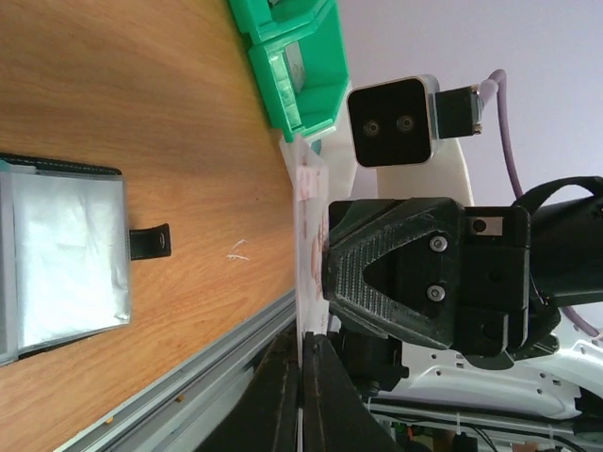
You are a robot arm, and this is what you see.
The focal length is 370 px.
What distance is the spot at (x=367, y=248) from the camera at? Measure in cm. It's about 12.9 centimeters away.
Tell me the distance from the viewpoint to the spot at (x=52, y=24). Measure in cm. The camera is 20.8 centimeters from the spot at (x=52, y=24).
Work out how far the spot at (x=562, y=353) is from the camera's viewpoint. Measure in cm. The camera is 29.6 centimeters from the spot at (x=562, y=353).
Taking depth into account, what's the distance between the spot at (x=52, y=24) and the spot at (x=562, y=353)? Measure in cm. About 42.5 centimeters.
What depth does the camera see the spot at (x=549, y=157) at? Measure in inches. The depth is 25.1 inches.
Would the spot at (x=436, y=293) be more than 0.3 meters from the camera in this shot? No.
